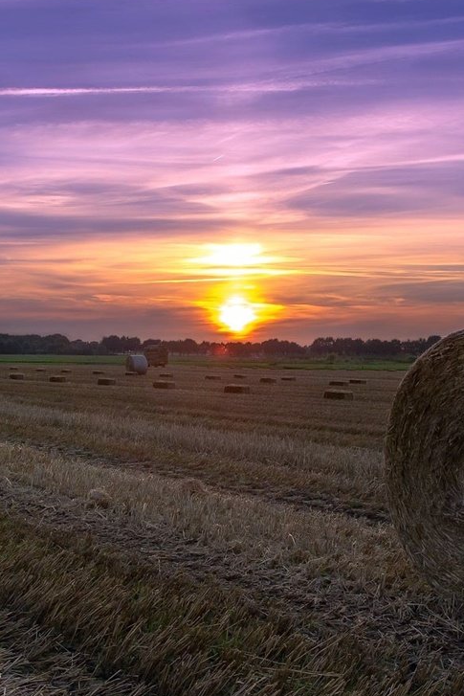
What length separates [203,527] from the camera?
792cm

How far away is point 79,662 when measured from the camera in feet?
15.9

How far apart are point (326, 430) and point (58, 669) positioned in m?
12.9

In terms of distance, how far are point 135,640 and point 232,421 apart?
43.3ft

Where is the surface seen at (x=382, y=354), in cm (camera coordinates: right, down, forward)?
(1264, 57, 7477)

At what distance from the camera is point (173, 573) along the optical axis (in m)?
6.62

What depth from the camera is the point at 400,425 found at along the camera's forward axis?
7.78 meters

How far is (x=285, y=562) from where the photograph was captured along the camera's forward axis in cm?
698

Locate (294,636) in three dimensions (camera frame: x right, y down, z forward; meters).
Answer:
(0.36, 1.65, 5.16)

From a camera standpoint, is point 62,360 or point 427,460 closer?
point 427,460

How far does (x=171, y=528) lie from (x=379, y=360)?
63196 mm

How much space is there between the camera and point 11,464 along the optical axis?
1129 cm

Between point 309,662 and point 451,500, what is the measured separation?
2.78 meters

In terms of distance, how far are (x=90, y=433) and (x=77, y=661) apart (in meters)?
10.9

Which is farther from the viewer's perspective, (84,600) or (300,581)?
(300,581)

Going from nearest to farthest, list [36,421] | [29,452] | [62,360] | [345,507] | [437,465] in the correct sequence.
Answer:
[437,465] → [345,507] → [29,452] → [36,421] → [62,360]

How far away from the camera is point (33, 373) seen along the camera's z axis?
38929 mm

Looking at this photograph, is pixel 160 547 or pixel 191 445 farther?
pixel 191 445

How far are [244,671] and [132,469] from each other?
7.54m

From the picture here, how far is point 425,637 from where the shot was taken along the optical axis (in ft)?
18.7

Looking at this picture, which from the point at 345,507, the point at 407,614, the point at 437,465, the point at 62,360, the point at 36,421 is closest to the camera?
the point at 407,614

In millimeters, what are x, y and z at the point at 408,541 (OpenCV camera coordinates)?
(1429, 1568, 7284)

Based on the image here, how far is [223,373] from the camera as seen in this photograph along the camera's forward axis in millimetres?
42437
